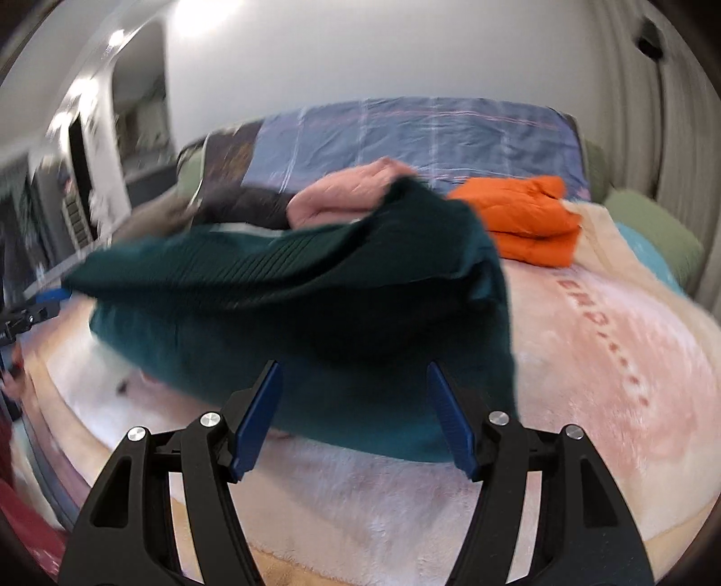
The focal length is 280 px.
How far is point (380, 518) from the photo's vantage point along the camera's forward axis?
122 millimetres

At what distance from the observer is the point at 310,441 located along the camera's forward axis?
0.570 ft

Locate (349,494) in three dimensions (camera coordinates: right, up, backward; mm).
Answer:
(-5, -125, -138)

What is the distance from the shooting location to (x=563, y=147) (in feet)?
2.59

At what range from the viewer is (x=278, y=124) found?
1139mm

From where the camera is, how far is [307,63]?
3.420 feet

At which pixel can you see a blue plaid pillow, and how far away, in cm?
(428, 135), 96.6 cm

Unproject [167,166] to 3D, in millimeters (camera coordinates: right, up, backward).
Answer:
(-2200, 1464, -2421)

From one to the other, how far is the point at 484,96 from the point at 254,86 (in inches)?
47.43

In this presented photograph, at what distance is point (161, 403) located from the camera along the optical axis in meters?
0.19

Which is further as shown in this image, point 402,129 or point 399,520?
point 402,129

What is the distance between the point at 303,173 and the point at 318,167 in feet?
0.22

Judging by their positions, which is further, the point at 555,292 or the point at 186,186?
the point at 186,186

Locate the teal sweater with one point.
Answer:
[316,307]

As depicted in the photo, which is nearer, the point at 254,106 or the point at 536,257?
the point at 536,257

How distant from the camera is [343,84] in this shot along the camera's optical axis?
1.06 meters

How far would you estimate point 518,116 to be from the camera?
33.38 inches

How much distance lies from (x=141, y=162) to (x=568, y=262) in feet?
13.41

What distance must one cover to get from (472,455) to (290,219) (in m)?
0.47
